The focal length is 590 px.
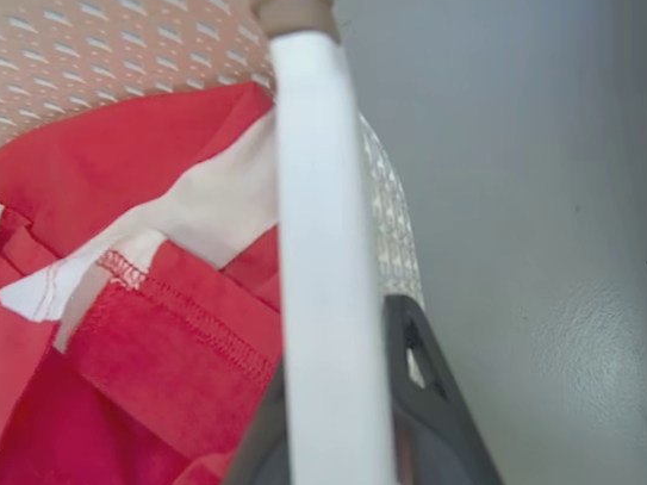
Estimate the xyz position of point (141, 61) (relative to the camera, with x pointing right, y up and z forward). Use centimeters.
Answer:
(-5.8, 5.8, 19.0)

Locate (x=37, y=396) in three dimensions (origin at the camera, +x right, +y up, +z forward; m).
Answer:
(-0.083, -0.045, 0.169)

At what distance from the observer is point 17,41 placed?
0.183 metres

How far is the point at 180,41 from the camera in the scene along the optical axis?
0.177m

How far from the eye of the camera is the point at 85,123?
8.38 inches

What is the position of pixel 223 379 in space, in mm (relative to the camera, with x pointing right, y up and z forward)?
(-26, -37, 156)

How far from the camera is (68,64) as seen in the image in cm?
19.4

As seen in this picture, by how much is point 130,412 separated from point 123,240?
0.049 meters

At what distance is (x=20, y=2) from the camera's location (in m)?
0.167

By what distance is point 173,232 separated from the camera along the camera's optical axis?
171 millimetres

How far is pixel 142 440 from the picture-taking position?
166 millimetres

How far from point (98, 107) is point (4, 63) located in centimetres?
3.3

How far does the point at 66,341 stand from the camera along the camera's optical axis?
0.555ft

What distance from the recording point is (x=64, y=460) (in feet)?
0.534
